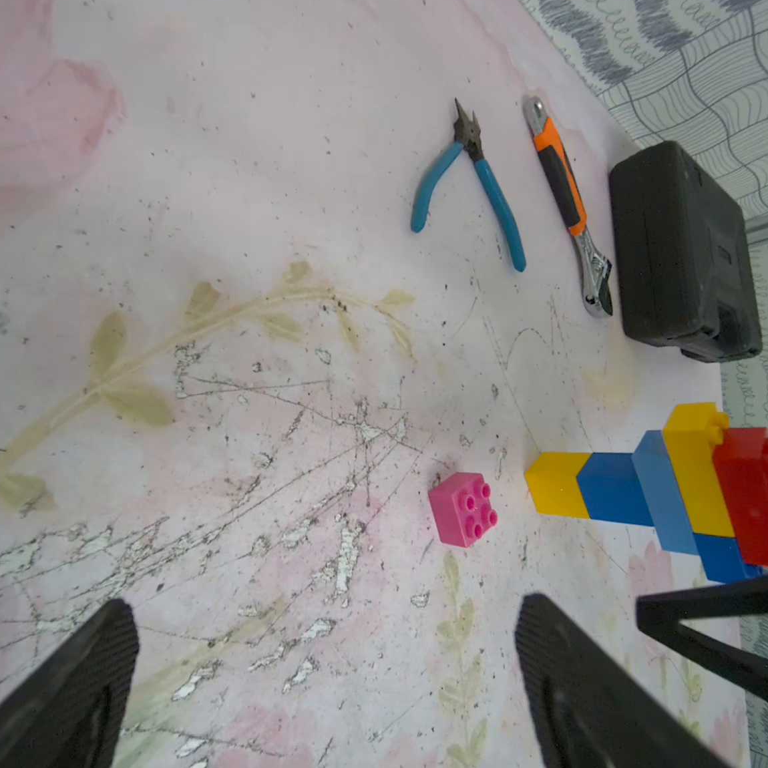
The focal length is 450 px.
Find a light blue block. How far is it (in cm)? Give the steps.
Position in the image: (667, 492)
Edges: (643, 436), (680, 552)
Size in the image = √((680 - 643)² + (552 - 436)²) = 122 px
Actual size ≈ 7.1 cm
Depth = focal length · actual size / size in the image = 450 · 7.1 / 122 = 26.2 cm
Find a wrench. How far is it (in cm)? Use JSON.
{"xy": [568, 202], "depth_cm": 41.4}
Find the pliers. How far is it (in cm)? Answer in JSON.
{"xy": [498, 204], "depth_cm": 35.4}
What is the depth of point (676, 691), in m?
0.437
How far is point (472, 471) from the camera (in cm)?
30.5
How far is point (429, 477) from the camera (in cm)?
28.0
